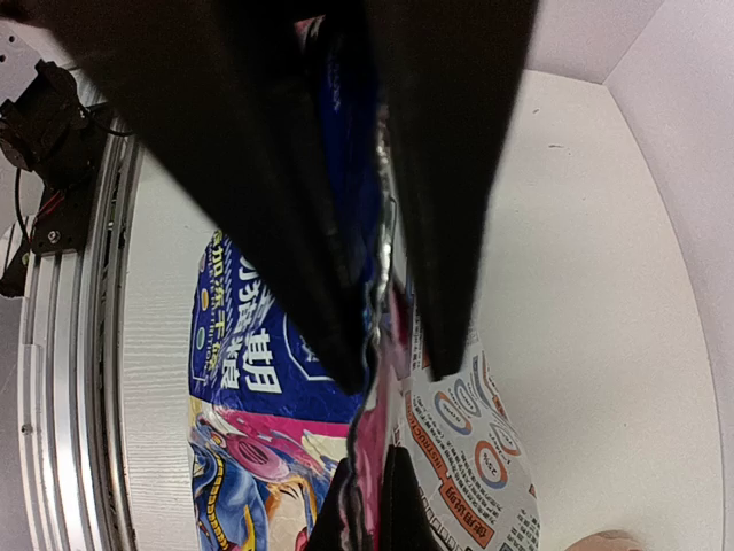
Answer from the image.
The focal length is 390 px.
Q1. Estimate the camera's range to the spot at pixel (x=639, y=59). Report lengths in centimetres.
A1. Roughly 46.2 cm.

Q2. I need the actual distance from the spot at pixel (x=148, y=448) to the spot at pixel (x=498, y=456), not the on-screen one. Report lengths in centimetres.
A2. Roughly 29.7 cm.

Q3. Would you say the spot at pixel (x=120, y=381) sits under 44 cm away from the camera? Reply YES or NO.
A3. YES.

